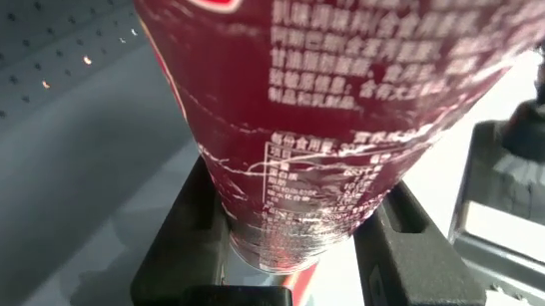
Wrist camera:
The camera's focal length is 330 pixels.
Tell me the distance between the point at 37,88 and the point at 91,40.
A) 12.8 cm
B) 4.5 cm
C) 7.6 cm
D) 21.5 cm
C
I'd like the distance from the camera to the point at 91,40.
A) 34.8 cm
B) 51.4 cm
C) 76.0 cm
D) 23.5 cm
A
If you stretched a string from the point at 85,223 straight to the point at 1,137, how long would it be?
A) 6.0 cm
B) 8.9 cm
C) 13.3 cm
C
